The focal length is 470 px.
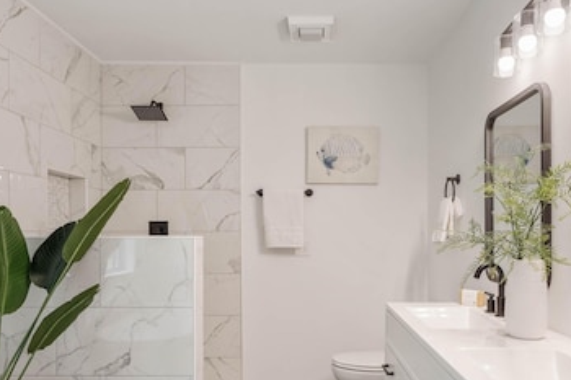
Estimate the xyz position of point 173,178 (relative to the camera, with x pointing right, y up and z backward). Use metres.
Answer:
(-0.77, 0.07, -3.42)

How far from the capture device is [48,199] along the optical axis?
2840mm

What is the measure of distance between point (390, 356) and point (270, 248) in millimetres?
1498

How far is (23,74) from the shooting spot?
2.60m

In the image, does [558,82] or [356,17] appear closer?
[558,82]

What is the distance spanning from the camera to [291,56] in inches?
129

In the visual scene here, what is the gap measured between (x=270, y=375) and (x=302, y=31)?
2.26 metres

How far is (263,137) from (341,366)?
1.64 meters

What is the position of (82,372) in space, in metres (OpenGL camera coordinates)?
(-0.86, -0.78, -2.02)

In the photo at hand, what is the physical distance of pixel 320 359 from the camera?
3228 millimetres

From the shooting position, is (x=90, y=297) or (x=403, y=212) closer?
(x=90, y=297)

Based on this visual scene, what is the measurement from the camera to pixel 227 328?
10.7 ft

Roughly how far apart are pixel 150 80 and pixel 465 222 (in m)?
2.34

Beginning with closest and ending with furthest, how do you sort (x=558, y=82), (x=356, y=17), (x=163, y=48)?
(x=558, y=82) → (x=356, y=17) → (x=163, y=48)

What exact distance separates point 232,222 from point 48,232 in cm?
113

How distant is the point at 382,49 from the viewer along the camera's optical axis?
3.14 meters

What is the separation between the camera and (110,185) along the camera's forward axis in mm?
3476

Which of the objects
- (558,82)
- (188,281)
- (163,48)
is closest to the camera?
(558,82)

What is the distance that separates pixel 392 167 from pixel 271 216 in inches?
36.0

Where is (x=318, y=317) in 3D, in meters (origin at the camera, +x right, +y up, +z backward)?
(0.24, -0.90, -3.26)

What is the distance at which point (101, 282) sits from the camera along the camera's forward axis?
203 cm

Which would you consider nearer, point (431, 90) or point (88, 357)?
point (88, 357)

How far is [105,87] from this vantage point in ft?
11.5
